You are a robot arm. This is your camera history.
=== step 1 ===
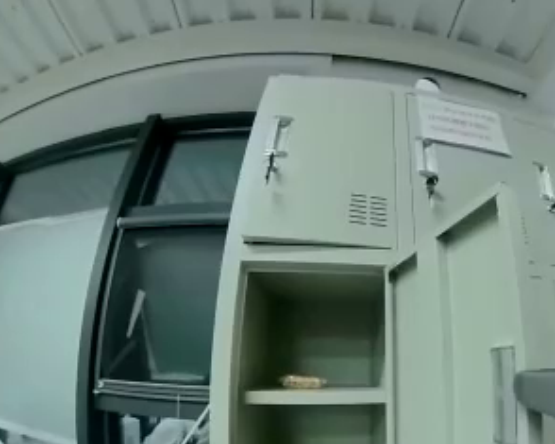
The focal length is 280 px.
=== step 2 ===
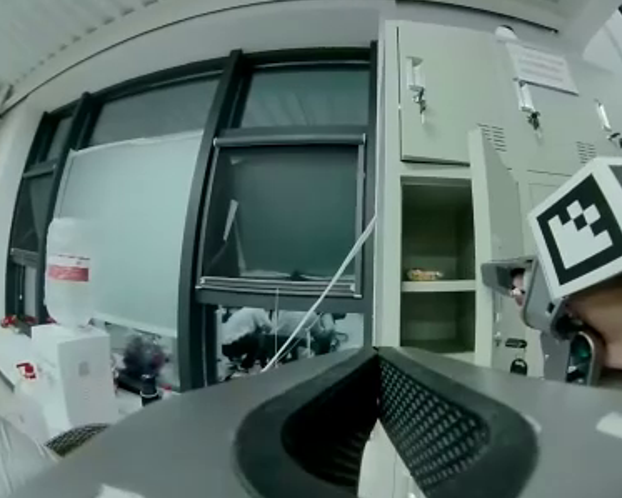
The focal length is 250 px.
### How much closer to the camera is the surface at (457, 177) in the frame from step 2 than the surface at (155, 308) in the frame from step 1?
101 centimetres

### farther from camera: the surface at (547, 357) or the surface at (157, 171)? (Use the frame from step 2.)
the surface at (157, 171)

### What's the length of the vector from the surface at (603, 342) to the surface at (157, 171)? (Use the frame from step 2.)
197 centimetres

